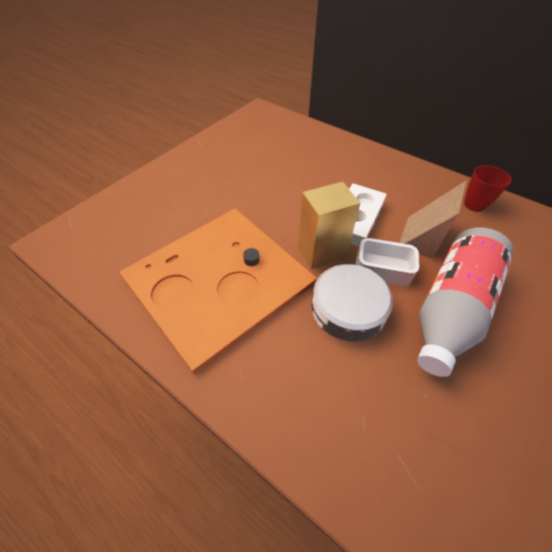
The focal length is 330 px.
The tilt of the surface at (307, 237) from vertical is 0°.
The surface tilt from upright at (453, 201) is 30°.
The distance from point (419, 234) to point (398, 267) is 0.05 m.
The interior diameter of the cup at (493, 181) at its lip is 0.04 m.
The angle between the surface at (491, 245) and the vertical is 87°.
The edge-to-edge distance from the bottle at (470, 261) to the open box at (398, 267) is 0.02 m.
